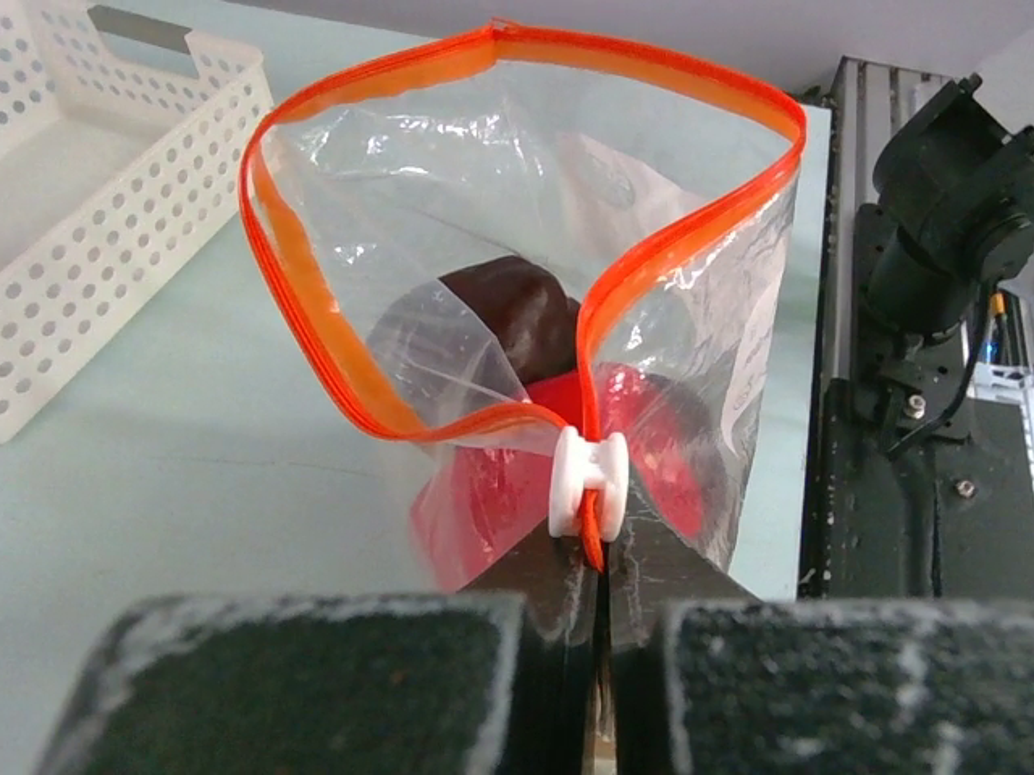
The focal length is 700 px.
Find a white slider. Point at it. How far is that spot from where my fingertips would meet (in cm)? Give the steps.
Where the fingertips would meet: at (608, 477), depth ≈ 14.9 cm
White slider: at (592, 481), depth ≈ 10.2 cm
Ahead = object depth − fingertip depth = 10.2 − 14.9 = -4.7 cm
Right of the fingertips ≈ -0.2 cm
Down from the fingertips ≈ -0.5 cm
Distance = √(ahead² + right² + down²) = √((-4.7)² + (-0.2)² + (-0.5)²) = 4.7 cm
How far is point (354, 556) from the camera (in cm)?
35.7
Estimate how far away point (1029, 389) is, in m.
0.45
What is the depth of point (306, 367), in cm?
42.0
